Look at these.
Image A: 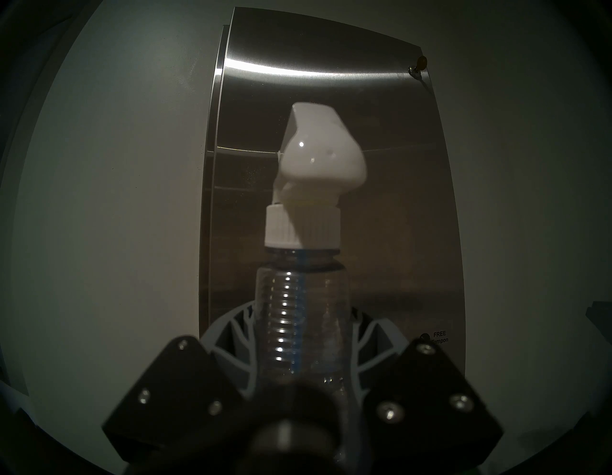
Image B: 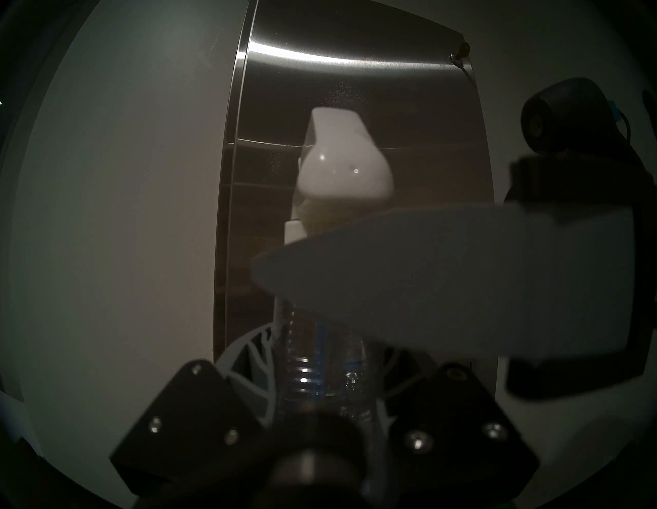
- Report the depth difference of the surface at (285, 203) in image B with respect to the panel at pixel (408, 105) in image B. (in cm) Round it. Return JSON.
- {"estimate_cm": -4}
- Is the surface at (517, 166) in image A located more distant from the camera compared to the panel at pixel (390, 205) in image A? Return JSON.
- {"estimate": true}
